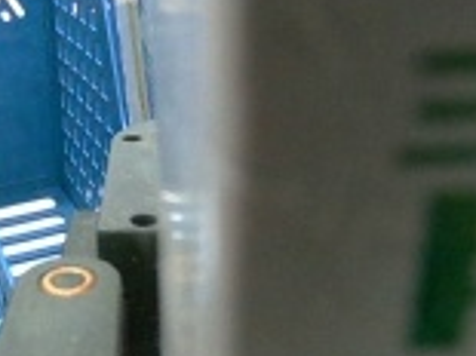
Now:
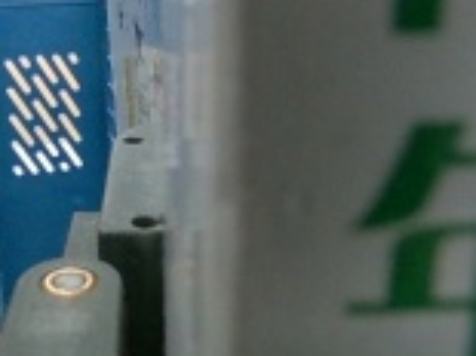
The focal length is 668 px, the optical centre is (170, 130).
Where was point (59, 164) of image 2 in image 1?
out of view
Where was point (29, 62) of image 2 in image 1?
out of view
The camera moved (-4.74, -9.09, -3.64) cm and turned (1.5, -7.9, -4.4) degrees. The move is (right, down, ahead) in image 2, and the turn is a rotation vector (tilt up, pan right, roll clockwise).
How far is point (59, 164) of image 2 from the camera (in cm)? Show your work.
In image 1: out of view, so can't triangulate
Estimated depth ≈ 47.3 cm
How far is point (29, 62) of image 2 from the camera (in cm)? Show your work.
In image 1: out of view, so can't triangulate
Estimated depth ≈ 44.1 cm
